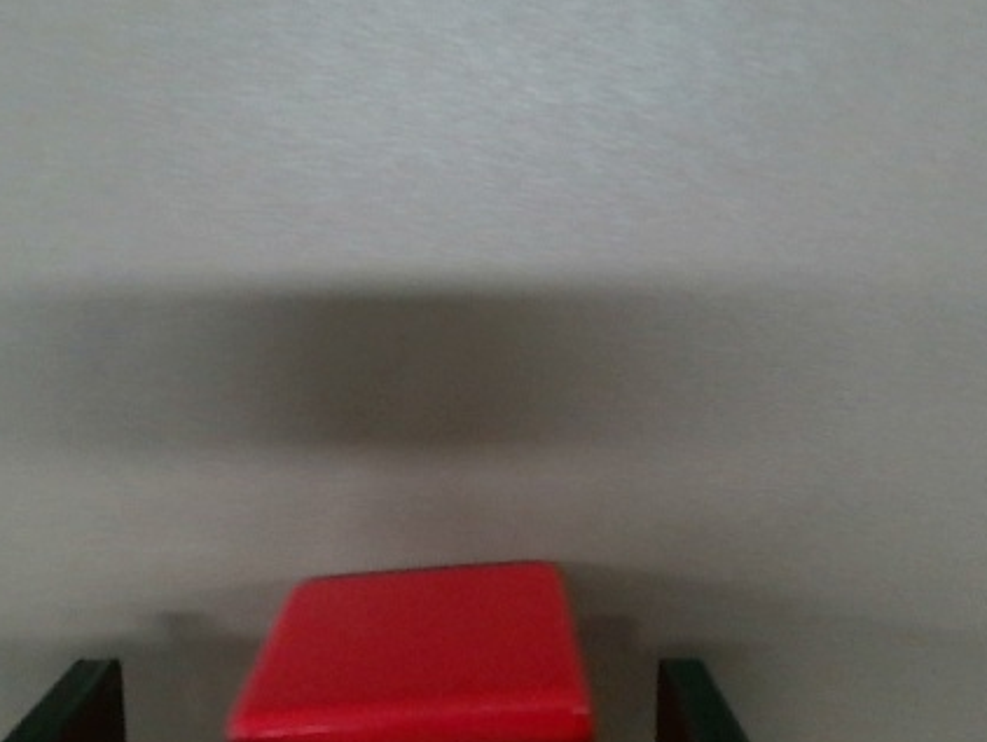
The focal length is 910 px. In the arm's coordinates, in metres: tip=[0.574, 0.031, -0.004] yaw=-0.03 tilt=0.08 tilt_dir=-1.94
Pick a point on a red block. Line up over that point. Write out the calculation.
Red block: at (415, 726)
Spot straight below the gripper: (392, 680)
Gap right in the image ≈ 0.007 m
Gap up in the image ≈ 0.018 m (measured in the arm's xy plane; from this camera angle, the point appears below the landing spot)
Image right, in the arm's axes = (cos(yaw), sin(yaw)) = (cos(-0.03), sin(-0.03)) = (1.000, -0.030)
Image up, in the arm's axes = (-sin(yaw), cos(yaw)) = (0.030, 1.000)
Move = gap right × image right + gap up × image up = 0.007 × (1.000, -0.030) + 0.018 × (0.030, 1.000) = (0.008, 0.018) m
New position = tip + move = (0.574, 0.031) + (0.008, 0.018) = (0.582, 0.049) m
Length of the move = √(0.008² + 0.018²) = 0.01970 m
Lined up before moving (within 0.02 m)? 0.01970 < 0.02, so yes
